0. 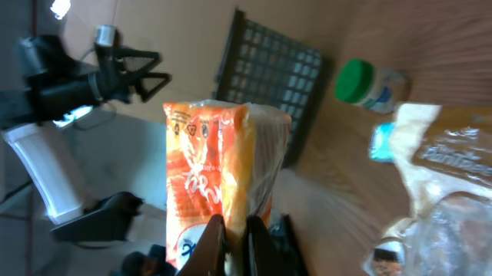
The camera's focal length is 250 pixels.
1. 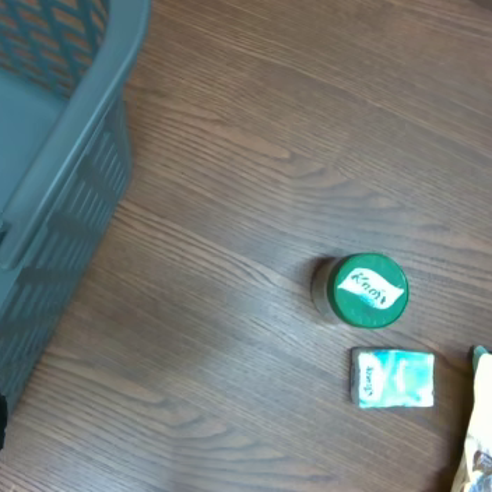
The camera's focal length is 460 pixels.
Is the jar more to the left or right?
Right.
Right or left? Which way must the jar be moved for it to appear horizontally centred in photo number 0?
Left.
